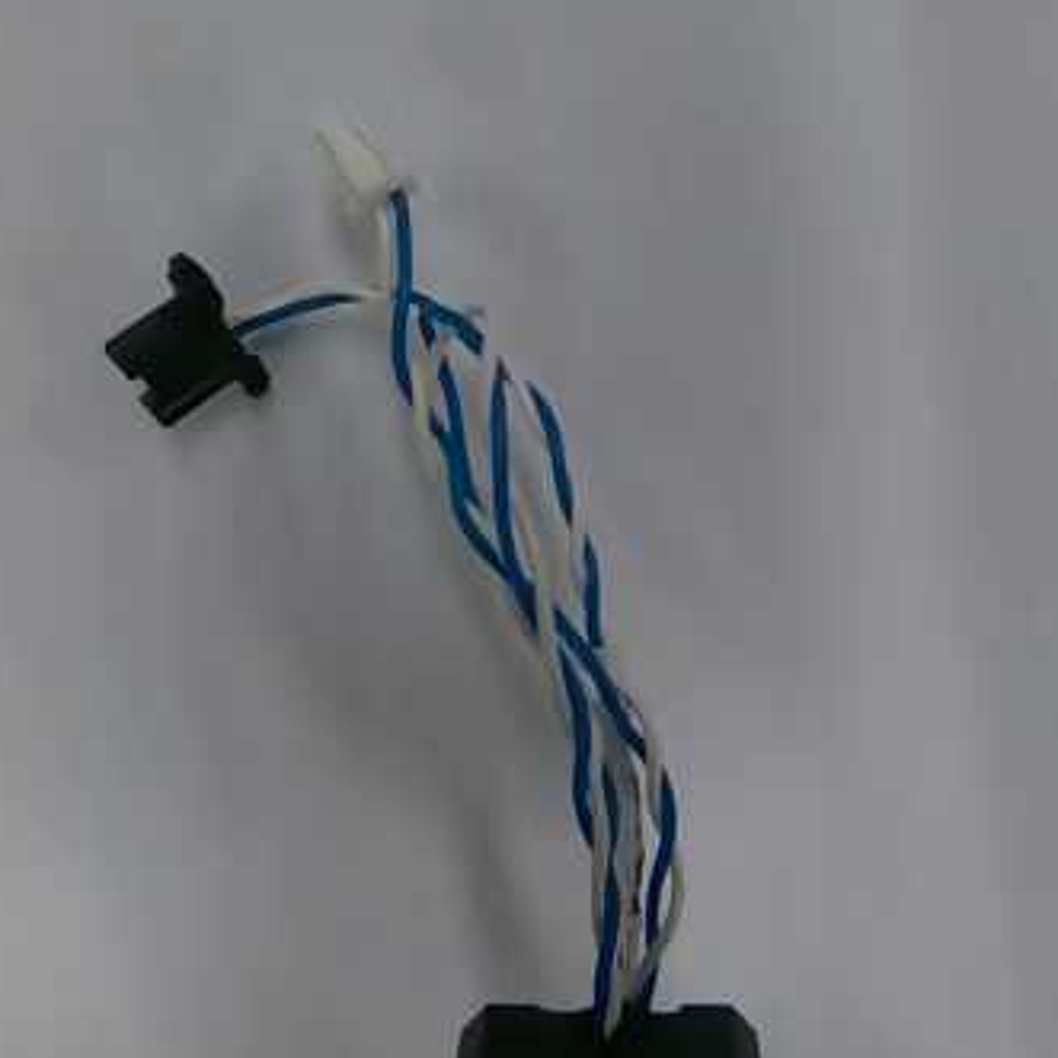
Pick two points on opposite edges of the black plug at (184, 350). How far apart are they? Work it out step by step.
Physical span ≈ 1.0 cm
Endpoints: (139, 384), (226, 319)
Span in the image = √((226 − 139)² + (384 − 319)²) = 109 px
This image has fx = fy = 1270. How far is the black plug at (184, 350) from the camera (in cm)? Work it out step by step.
Depth = focal length × physical span ÷ span in the image = 1270 × 1.0 ÷ 109 = 11.7 cm
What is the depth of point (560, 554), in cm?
12.0
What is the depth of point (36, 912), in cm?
12.7
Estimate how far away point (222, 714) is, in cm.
12.3
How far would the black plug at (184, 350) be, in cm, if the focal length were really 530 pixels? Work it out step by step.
Depth = focal length × physical span ÷ span in the image = 530 × 1.0 ÷ 109 = 4.9 cm
